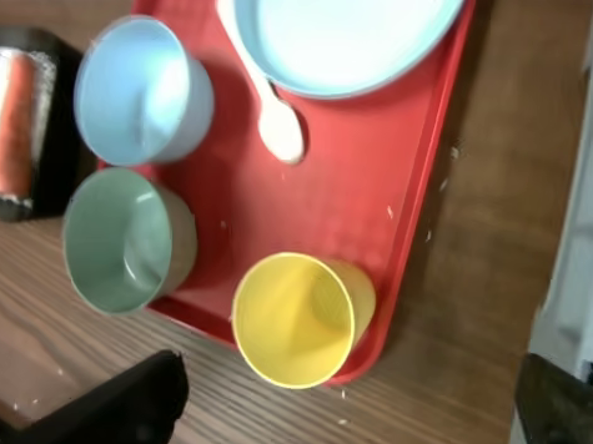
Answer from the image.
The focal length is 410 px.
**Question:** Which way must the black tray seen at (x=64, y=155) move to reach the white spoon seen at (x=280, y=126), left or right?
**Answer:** right

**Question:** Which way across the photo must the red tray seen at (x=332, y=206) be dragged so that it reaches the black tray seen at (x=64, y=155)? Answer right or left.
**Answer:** left

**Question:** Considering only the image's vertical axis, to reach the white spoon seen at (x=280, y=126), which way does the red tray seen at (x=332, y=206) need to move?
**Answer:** up

